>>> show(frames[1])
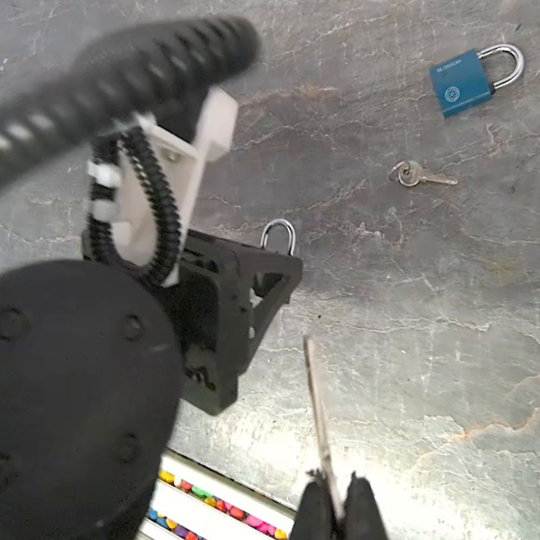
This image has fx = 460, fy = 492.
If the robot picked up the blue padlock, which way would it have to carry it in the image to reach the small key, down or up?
down

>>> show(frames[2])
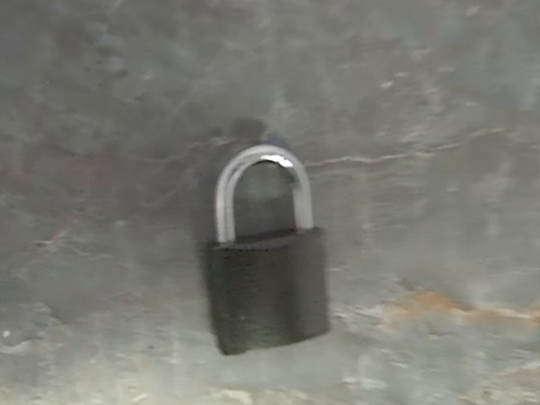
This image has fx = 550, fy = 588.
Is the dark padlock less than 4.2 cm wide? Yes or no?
Yes

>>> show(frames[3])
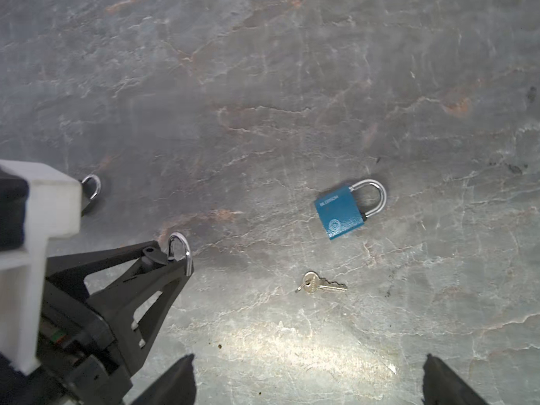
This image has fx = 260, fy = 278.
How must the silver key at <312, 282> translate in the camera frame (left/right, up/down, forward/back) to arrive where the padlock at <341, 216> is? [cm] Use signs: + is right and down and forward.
2.5, -6.0, -2.0

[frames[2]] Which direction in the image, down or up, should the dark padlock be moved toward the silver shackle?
up

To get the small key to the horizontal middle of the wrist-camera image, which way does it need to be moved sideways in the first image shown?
left

